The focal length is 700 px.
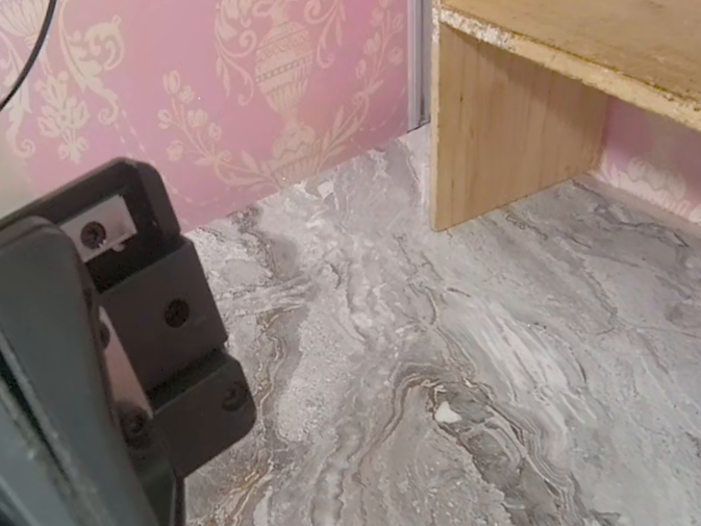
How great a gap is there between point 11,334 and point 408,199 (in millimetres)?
724

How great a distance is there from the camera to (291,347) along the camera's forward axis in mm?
643

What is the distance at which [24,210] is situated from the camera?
14.5 cm

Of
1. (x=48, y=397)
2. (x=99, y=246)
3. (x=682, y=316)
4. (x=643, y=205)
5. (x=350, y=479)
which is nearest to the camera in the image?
(x=48, y=397)

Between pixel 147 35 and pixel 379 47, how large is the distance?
31.5cm

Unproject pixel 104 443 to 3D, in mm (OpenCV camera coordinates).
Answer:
(-37, 25, 99)

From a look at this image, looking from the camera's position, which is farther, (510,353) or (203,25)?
(203,25)

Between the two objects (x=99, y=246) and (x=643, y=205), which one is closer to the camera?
(x=99, y=246)

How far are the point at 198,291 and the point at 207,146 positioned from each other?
71.5 cm

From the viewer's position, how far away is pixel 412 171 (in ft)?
2.863

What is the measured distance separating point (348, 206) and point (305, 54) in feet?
0.652

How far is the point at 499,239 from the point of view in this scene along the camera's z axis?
0.754m

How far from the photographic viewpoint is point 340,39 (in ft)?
2.993

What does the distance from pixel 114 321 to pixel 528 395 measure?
1.556 feet

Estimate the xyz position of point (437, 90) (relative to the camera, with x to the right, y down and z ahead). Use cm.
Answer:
(7.2, -14.4, 68.7)

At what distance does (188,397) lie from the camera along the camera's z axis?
164mm

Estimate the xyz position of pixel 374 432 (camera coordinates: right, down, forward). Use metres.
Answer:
(0.016, 0.127, 0.559)

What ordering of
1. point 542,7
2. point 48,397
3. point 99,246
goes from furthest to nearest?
1. point 542,7
2. point 99,246
3. point 48,397

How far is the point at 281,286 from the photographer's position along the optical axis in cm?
71.5

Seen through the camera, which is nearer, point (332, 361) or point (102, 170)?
point (102, 170)

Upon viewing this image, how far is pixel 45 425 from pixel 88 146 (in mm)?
728

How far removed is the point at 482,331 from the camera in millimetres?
647

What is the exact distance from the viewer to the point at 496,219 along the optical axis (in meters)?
0.781
